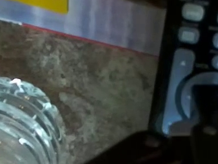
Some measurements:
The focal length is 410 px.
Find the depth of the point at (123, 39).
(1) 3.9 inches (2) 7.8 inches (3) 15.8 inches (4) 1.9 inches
(2) 7.8 inches
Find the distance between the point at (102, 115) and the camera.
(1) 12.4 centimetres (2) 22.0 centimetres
(2) 22.0 centimetres
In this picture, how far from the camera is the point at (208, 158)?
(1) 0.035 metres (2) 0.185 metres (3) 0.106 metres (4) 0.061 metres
(3) 0.106 metres
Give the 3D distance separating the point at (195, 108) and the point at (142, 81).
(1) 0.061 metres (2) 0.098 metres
(1) 0.061 metres
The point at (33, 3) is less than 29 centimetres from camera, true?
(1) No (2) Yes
(2) Yes
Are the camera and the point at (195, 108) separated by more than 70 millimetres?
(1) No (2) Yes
(2) Yes
